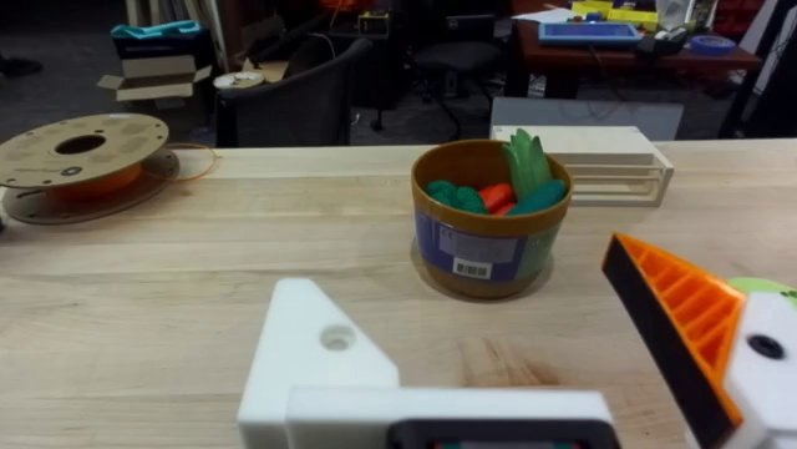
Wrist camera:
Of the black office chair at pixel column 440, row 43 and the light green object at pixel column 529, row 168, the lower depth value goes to the light green object.
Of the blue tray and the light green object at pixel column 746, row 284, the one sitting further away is the blue tray.
